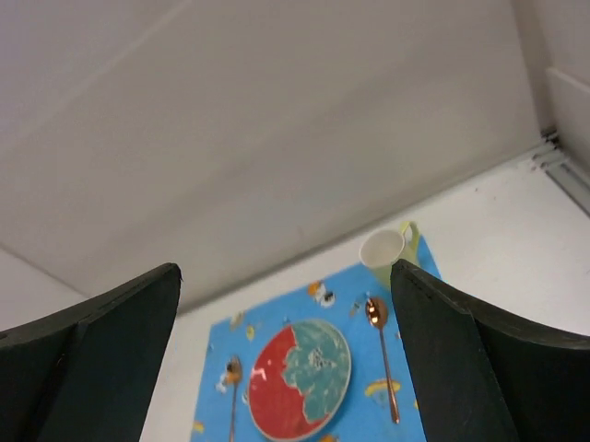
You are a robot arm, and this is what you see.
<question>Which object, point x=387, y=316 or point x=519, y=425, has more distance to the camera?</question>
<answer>Point x=387, y=316</answer>
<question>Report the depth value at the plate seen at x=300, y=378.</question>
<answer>Roughly 641 millimetres</answer>
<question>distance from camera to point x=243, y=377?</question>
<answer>Roughly 729 millimetres</answer>
